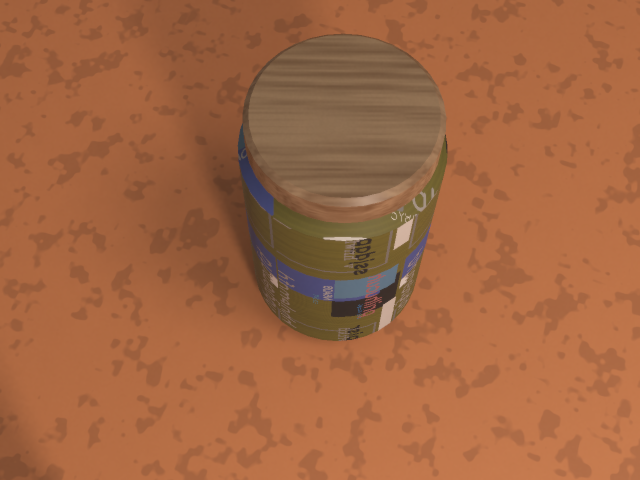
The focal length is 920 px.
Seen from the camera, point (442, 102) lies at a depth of 29.1 centimeters.
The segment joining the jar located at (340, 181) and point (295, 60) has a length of 4.7 centimeters.
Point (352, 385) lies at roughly 37.8 centimeters from the camera.
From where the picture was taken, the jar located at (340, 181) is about 27.7 centimeters away.
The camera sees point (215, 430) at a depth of 37.0 centimeters.
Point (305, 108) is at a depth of 28.8 centimeters.
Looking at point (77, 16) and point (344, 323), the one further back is point (77, 16).
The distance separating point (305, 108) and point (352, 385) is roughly 13.6 centimeters.
